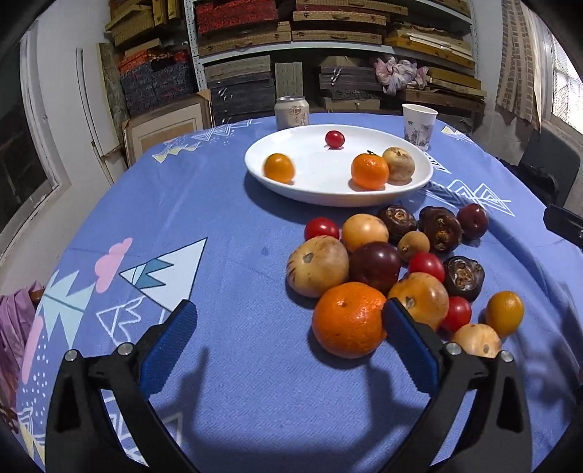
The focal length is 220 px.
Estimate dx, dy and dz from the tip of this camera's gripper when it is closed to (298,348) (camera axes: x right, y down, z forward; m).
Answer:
(0.008, 0.037, 0.006)

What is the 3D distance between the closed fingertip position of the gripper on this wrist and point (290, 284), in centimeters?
3.0

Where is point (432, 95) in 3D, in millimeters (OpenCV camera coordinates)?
(883, -886, 942)

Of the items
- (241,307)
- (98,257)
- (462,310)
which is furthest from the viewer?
(98,257)

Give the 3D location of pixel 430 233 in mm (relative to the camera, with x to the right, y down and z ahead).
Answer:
(126, -6, 168)

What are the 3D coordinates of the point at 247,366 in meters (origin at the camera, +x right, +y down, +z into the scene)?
(-0.027, 0.084, 0.130)

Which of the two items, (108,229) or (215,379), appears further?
(108,229)

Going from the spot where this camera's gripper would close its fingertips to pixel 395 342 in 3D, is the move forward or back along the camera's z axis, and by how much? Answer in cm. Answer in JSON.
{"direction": "back", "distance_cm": 3.9}

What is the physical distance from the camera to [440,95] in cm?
93.2

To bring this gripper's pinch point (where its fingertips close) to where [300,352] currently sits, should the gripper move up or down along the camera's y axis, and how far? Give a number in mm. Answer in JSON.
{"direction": "down", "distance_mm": 39}

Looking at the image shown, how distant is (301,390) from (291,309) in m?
0.061

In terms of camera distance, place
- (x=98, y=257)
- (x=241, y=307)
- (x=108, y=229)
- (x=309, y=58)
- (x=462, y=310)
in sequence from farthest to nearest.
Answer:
(x=309, y=58) > (x=108, y=229) > (x=98, y=257) > (x=241, y=307) > (x=462, y=310)

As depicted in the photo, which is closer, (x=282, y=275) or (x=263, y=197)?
(x=282, y=275)

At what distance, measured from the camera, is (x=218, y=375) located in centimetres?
12.5

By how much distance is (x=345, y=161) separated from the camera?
0.312m

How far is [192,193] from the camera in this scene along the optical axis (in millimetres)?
300

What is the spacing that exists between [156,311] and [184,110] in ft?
4.289

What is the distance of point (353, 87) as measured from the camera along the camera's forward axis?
107.7cm

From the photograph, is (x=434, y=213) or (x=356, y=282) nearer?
(x=356, y=282)

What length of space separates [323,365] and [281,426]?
4.9 cm

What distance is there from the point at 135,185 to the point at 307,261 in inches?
15.42

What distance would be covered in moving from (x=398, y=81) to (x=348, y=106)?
0.360 meters

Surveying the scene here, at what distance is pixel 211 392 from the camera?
0.116 metres

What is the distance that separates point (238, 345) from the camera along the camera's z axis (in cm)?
14.1

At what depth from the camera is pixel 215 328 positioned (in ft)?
0.497

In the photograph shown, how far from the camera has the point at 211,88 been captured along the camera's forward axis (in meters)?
1.069

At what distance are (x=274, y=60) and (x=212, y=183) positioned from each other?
1.220 m
